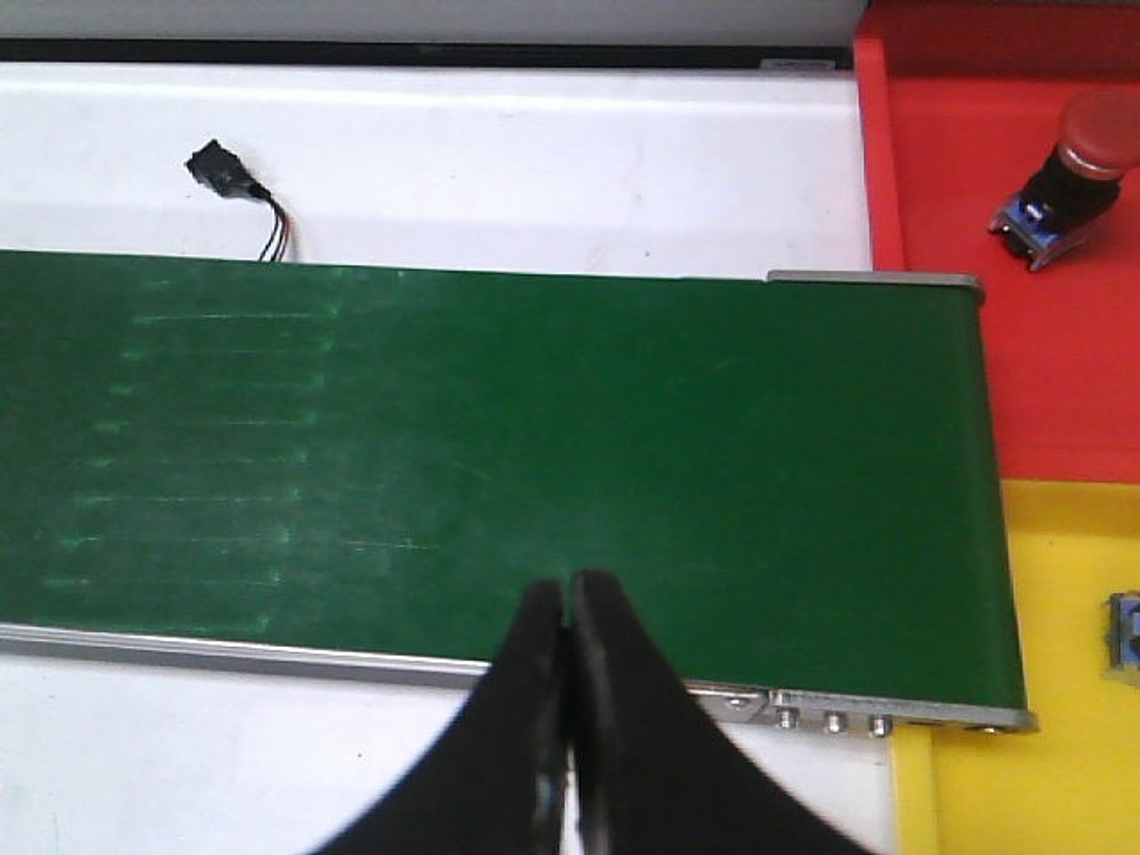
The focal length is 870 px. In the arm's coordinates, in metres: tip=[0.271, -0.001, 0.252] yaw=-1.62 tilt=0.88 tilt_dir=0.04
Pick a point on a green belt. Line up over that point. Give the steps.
Green belt: pixel (499, 462)
Spot straight below the gripper: (641, 785)
Gap right in the picture ≈ -0.043 m
Gap up in the picture ≈ 0.106 m
Picture right, in the arm's axes = (cos(yaw), sin(yaw)) = (cos(-1.62), sin(-1.62)) = (-0.049, -0.999)
Picture up, in the arm's axes = (-sin(yaw), cos(yaw)) = (0.999, -0.049)
Move = gap right · picture right + gap up · picture up = -0.043 · (-0.049, -0.999) + 0.106 · (0.999, -0.049) = (0.108, 0.038) m
New position = tip + move = (0.271, -0.001) + (0.108, 0.038) = (0.379, 0.037) m
Length of the move = √(0.108² + 0.038²) = 0.114 m
Lined up already (within 0.02 m)? 0.114 ≥ 0.02, so no
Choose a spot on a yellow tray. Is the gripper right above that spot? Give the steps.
Yellow tray: pixel (1060, 775)
Spot straight below the gripper: (641, 785)
Gap right in the picture ≈ 0.144 m
Gap up in the picture ≈ 0.006 m
Picture right, in the arm's axes = (cos(yaw), sin(yaw)) = (cos(-1.62), sin(-1.62)) = (-0.049, -0.999)
Picture up, in the arm's axes = (-sin(yaw), cos(yaw)) = (0.999, -0.049)
Move = gap right · picture right + gap up · picture up = 0.144 · (-0.049, -0.999) + 0.006 · (0.999, -0.049) = (-0.001, -0.144) m
New position = tip + move = (0.271, -0.001) + (-0.001, -0.144) = (0.270, -0.145) m
Length of the move = √((-0.001)² + (-0.144)²) = 0.144 m
Lined up (within 0.02 m)? 0.144 ≥ 0.02, so no
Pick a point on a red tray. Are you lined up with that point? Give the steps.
Red tray: pixel (944, 260)
Spot straight below the gripper: (641, 785)
Gap right in the picture ≈ 0.150 m
Gap up in the picture ≈ 0.224 m
Picture right, in the arm's axes = (cos(yaw), sin(yaw)) = (cos(-1.62), sin(-1.62)) = (-0.049, -0.999)
Picture up, in the arm's axes = (-sin(yaw), cos(yaw)) = (0.999, -0.049)
Move = gap right · picture right + gap up · picture up = 0.150 · (-0.049, -0.999) + 0.224 · (0.999, -0.049) = (0.216, -0.161) m
New position = tip + move = (0.271, -0.001) + (0.216, -0.161) = (0.487, -0.162) m
Length of the move = √(0.216² + (-0.161)²) = 0.269 m
Lined up (within 0.02 m)? 0.269 ≥ 0.02, so no
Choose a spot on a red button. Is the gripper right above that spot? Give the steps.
Red button: pixel (1069, 170)
Spot straight below the gripper: (641, 785)
Gap right in the picture ≈ 0.184 m
Gap up in the picture ≈ 0.221 m
Picture right, in the arm's axes = (cos(yaw), sin(yaw)) = (cos(-1.62), sin(-1.62)) = (-0.049, -0.999)
Picture up, in the arm's axes = (-sin(yaw), cos(yaw)) = (0.999, -0.049)
Move = gap right · picture right + gap up · picture up = 0.184 · (-0.049, -0.999) + 0.221 · (0.999, -0.049) = (0.212, -0.195) m
New position = tip + move = (0.271, -0.001) + (0.212, -0.195) = (0.483, -0.196) m
Length of the move = √(0.212² + (-0.195)²) = 0.288 m
Lined up (within 0.02 m)? 0.288 ≥ 0.02, so no
